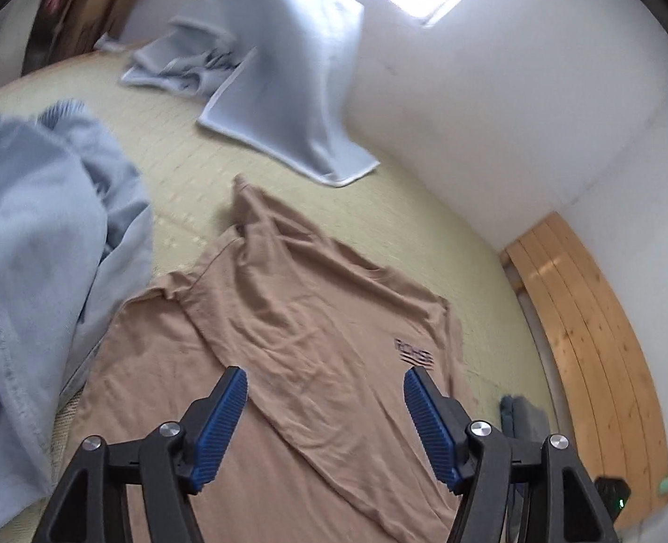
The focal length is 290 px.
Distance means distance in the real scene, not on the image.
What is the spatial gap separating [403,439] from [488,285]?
0.839 m

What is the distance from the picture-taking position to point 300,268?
1.303 ft

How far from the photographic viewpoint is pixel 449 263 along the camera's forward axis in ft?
2.677

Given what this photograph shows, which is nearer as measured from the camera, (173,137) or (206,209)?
(206,209)

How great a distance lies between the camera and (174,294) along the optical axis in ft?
0.817

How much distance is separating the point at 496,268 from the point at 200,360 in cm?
136.0

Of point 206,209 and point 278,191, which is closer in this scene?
point 206,209

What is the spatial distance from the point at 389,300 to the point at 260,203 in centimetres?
25.7

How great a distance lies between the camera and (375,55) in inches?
33.18

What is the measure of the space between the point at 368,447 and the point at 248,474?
5.77 inches

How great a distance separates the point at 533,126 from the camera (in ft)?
3.078

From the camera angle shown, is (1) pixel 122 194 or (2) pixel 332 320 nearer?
(1) pixel 122 194

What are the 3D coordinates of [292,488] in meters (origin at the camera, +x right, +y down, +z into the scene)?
(-0.037, 0.200, 0.210)

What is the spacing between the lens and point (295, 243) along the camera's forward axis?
1.302 ft

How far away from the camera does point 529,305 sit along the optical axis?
1.183 metres

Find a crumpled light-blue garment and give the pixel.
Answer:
(33, 277)

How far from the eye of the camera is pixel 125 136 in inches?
13.21

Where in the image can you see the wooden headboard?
(596,347)

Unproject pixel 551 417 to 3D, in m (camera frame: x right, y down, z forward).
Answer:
(0.841, 0.528, 0.756)
